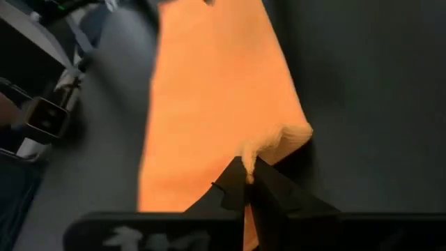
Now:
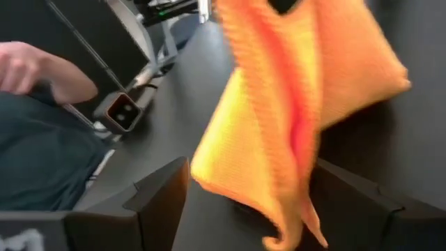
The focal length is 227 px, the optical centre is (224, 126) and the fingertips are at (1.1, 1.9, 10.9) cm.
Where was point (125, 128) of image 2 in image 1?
[54, 134]
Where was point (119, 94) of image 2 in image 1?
[37, 100]
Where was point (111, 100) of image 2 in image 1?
[29, 108]
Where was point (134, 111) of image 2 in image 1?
[61, 115]
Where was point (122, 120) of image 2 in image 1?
[48, 127]
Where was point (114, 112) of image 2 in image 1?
[37, 119]
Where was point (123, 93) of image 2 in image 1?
[42, 98]
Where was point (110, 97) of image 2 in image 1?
[26, 106]
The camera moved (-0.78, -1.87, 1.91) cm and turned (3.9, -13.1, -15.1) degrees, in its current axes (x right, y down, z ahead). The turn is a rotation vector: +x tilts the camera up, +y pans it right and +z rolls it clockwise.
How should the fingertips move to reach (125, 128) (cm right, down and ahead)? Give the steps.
Same point in image 1: (54, 134)
Lens distortion: small, but there's too little parallax to triangulate reliably
Depth by eye ≈ 30.9 cm
Right of the camera = (x - centre x) × depth / focal length = (125 - 224) × 30.9 / 227 = -13.5 cm
Down from the camera = (y - centre y) × depth / focal length = (128 - 126) × 30.9 / 227 = 0.3 cm
From the fingertips = (right, down, depth) - fingertips = (-13.5, 0.3, 30.9) - (1.1, 1.9, 10.9) = (-14.6, -1.6, 20.0) cm
Would closing now pinch that exact spot? no
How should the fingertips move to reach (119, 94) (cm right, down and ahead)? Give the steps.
Same point in image 1: (37, 100)
Lens distortion: small
With the camera's turn undone = (37, 100) rotated by (-3.9, 13.1, 15.1) degrees = (121, 83)
Parallax in y = 83 - 94 = -11 px
Pixels from centre = 83 - 126 = -43 px
Depth = (focal length × move down - pixels from centre × move ahead) / parallax = (227 × (-1.87) - (-43) × 1.91) / (-11) = (-424.49 - (-82.13)) / (-11) = -342.36 / (-11) = 31.1 cm
Right of the camera = (x - centre x) × depth / focal length = (119 - 224) × 31.1 / 227 = -14.4 cm
Down from the camera = (y - centre y) × depth / focal length = (94 - 126) × 31.1 / 227 = -4.4 cm
From the fingertips = (right, down, depth) - fingertips = (-14.4, -4.4, 31.1) - (1.1, 1.9, 10.9) = (-15.5, -6.3, 20.2) cm
Would closing now pinch that exact spot? no
